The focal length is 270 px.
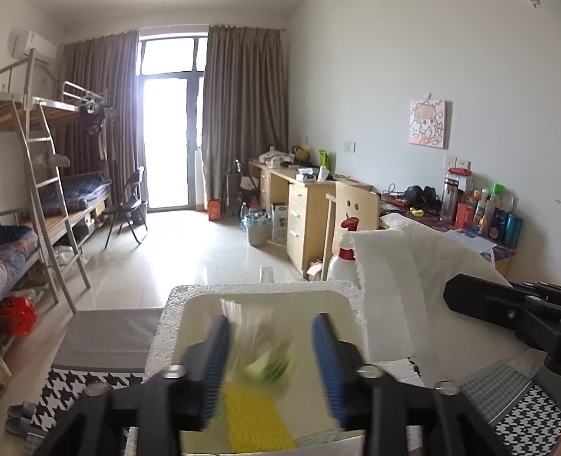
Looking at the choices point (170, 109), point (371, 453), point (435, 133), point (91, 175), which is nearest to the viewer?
point (371, 453)

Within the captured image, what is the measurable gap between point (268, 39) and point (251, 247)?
117.37 inches

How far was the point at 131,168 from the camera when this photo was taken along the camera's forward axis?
3117mm

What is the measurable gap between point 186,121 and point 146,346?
3624mm

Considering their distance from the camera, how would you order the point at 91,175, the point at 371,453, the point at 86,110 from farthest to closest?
the point at 91,175 → the point at 86,110 → the point at 371,453

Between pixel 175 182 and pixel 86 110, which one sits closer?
pixel 86 110

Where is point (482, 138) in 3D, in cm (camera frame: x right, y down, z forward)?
(102.9, -48.7, 102.9)

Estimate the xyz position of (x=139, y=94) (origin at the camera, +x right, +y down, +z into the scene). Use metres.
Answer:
(-1.882, -1.874, 2.970)

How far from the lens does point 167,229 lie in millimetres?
2944

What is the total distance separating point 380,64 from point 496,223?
1.436 metres

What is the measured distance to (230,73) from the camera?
3192 mm

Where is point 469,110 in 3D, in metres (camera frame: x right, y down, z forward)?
(1.007, -0.653, 1.064)

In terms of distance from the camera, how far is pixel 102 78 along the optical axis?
2595 mm

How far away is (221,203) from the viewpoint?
11.537 ft

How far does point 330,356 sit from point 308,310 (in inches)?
6.18

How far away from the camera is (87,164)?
287.6 cm

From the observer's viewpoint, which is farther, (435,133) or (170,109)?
(170,109)

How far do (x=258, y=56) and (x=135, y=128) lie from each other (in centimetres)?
195.2

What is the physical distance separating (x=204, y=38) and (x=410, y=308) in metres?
4.196

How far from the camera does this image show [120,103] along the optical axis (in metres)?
2.802

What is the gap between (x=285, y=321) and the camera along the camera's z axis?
23.1cm

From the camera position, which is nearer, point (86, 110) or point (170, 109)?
point (86, 110)

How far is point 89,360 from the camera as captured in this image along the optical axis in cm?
28.8
